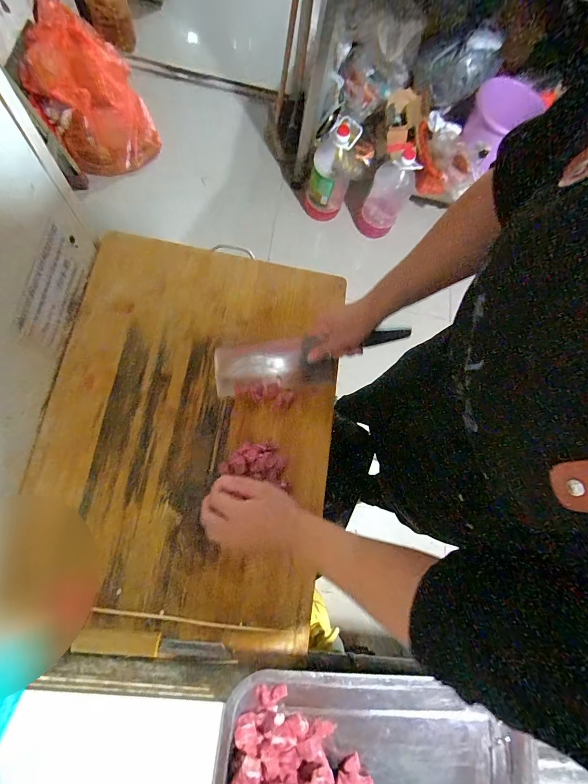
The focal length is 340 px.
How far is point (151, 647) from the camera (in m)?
0.386
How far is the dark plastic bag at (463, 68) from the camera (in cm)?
118.7
